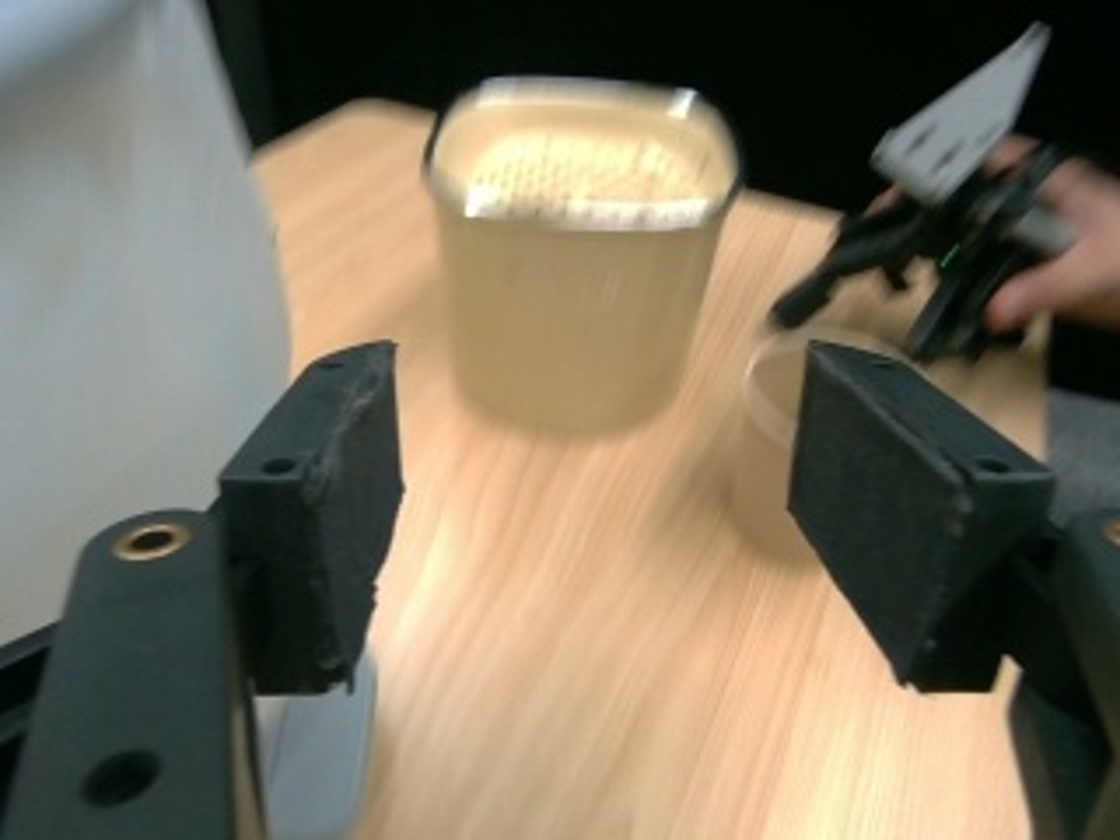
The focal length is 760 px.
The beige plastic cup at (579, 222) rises 13.1 centimetres from the work surface.
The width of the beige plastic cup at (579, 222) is 12.1 centimetres.
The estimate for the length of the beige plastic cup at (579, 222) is 19.5 centimetres.
